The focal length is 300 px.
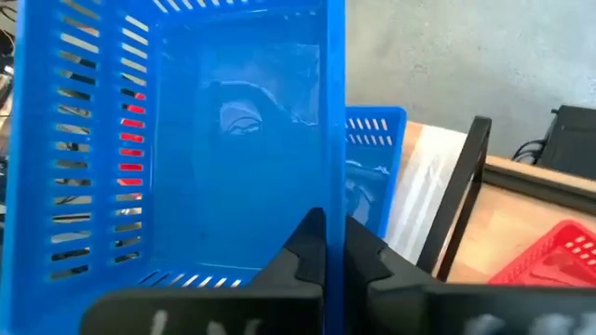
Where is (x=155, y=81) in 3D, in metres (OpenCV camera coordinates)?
(-0.085, -0.051, 0.183)

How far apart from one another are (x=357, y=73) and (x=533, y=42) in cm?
67.5

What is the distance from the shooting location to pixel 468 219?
364mm

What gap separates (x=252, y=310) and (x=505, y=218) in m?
0.403

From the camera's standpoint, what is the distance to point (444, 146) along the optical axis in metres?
0.253

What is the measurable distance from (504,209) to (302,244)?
1.220 feet

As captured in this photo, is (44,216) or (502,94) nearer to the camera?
(44,216)

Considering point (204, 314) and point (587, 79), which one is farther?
point (587, 79)

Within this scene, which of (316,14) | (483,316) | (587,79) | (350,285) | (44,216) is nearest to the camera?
(483,316)

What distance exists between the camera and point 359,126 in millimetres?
273

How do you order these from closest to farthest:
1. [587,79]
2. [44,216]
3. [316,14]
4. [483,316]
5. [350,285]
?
[483,316], [350,285], [44,216], [316,14], [587,79]

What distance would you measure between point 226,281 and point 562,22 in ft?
4.952

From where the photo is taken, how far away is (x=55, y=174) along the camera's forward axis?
13.3 centimetres

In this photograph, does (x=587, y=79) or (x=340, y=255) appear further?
(x=587, y=79)

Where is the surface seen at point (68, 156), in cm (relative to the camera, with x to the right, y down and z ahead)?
(-10.4, -0.4, 13.7)

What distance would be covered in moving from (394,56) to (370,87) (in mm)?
175

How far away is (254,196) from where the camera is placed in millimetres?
163

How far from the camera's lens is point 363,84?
1.393 meters

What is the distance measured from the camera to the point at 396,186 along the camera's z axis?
0.263 meters

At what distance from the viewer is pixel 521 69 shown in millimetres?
1097

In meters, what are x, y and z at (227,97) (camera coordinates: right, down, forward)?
(-0.038, -0.039, 0.172)

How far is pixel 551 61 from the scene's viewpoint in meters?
1.065

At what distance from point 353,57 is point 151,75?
56.03 inches
